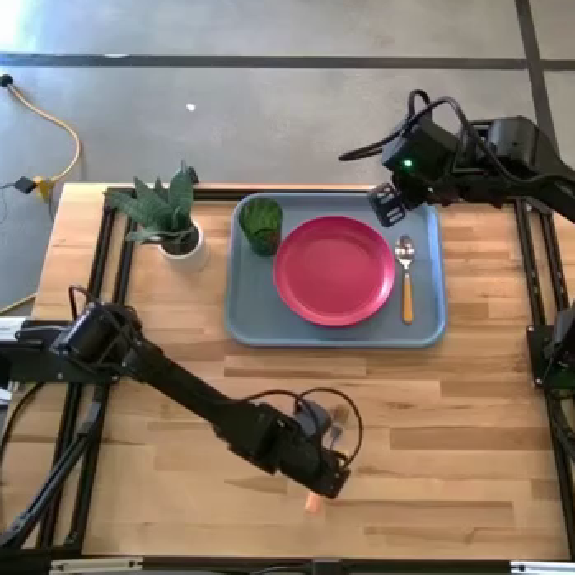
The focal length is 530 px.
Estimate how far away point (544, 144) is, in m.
0.570
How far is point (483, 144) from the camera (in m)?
0.724
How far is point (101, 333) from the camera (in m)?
0.682
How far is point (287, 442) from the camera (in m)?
0.749
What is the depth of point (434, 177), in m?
0.606
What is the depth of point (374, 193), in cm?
70.2
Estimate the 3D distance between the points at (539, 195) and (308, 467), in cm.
45.7
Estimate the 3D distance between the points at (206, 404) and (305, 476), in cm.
17.2
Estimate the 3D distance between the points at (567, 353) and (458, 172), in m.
0.503
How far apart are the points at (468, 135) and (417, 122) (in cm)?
6.0
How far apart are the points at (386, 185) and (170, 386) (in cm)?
38.6
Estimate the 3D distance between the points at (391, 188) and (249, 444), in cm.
39.4
